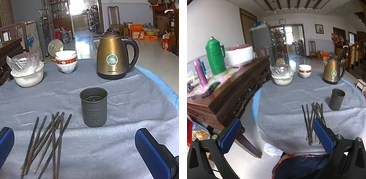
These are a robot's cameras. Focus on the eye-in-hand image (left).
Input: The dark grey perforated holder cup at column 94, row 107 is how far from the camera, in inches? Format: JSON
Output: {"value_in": 15.4}
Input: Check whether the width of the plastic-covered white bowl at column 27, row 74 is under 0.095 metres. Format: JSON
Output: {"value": false}
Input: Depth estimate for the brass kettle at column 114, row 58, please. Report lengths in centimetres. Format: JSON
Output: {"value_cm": 63.4}
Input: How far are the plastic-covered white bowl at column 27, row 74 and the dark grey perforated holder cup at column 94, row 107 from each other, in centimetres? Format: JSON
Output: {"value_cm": 41.2}
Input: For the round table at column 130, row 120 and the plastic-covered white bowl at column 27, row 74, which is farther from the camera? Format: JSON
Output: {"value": "plastic-covered white bowl"}
